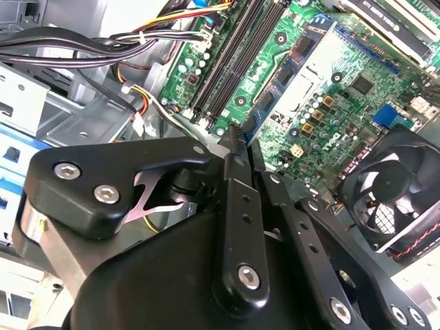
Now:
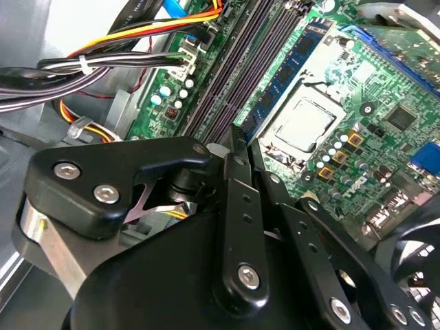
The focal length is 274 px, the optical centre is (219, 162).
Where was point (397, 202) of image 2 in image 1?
[364, 153]
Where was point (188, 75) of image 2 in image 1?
[206, 49]
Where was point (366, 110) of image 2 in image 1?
[336, 78]
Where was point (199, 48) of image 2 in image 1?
[214, 30]
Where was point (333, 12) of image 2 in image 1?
[308, 5]
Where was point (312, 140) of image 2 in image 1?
[296, 101]
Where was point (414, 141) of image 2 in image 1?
[374, 104]
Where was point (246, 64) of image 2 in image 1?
[247, 43]
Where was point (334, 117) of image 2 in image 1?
[312, 83]
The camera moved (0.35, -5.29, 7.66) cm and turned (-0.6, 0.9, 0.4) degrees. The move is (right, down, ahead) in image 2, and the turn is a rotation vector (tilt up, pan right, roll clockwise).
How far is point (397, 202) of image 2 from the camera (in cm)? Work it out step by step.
Same point in image 1: (364, 153)
Lens distortion: small
Without the rotation = (364, 153) rotated by (0.6, -0.9, -0.4) degrees = (359, 149)
Disparity in y = 149 - 202 = -53 px
Pixels from centre = 149 - 162 = -13 px
Depth = (focal length * move down - pixels from centre * move ahead) / disparity = (274 * (-5.29) - (-13) * 7.66) / (-53) = (-1449.46 - (-99.58)) / (-53) = -1349.88 / (-53) = 25.5 cm
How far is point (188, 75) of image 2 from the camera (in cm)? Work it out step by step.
Same point in image 1: (206, 49)
Lens distortion: small
Without the rotation = (206, 49) rotated by (0.6, -0.9, -0.4) degrees = (201, 46)
Disparity in y = 46 - 75 = -29 px
Pixels from centre = 46 - 162 = -116 px
Depth = (focal length * move down - pixels from centre * move ahead) / disparity = (274 * (-5.29) - (-116) * 7.66) / (-29) = (-1449.46 - (-888.56)) / (-29) = -560.9 / (-29) = 19.3 cm
